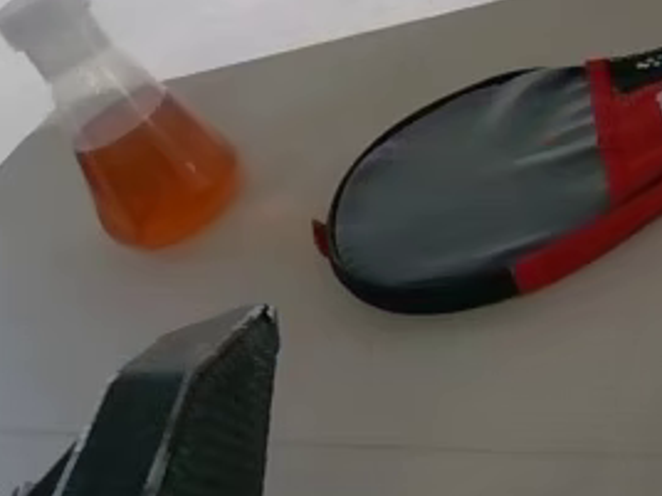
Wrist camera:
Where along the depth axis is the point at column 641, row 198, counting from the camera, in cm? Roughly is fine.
44 cm
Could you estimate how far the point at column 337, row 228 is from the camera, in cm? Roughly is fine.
54 cm
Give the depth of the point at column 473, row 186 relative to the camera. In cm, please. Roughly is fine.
51 cm
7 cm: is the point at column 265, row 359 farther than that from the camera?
yes
